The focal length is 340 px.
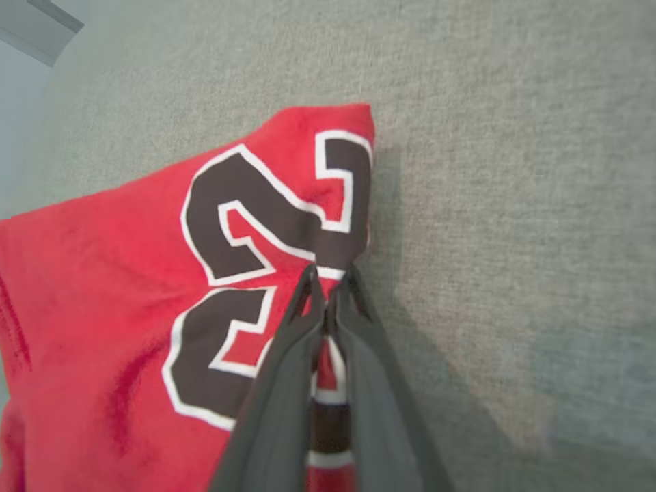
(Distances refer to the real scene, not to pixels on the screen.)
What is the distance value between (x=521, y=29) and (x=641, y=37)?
3.2 centimetres

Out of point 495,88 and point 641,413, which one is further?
point 495,88

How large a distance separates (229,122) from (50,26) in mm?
1057

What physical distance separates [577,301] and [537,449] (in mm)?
38

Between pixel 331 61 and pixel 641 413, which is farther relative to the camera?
pixel 331 61

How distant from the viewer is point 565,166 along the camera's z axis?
0.092 m

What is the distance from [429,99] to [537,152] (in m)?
0.039

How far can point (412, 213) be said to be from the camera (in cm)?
11.0

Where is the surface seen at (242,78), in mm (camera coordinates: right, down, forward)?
(-44, -87, 173)

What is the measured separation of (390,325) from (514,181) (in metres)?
0.056

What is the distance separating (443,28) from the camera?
12.1 centimetres

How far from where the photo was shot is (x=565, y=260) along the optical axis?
88 millimetres

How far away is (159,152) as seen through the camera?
19.8 centimetres

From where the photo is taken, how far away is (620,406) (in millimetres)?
77

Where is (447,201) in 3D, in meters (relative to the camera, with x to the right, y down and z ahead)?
(0.037, -0.014, 0.106)

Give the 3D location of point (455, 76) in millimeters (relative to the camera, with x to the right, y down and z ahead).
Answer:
(43, -57, 114)

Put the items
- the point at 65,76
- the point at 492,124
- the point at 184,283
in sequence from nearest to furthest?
the point at 492,124 < the point at 184,283 < the point at 65,76

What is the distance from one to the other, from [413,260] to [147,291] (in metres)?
0.115

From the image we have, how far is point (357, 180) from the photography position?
0.318 ft

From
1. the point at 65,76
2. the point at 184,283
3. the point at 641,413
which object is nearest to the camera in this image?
the point at 641,413

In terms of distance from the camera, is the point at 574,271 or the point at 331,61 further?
the point at 331,61

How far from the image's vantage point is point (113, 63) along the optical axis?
0.929 feet

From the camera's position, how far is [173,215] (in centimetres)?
13.6
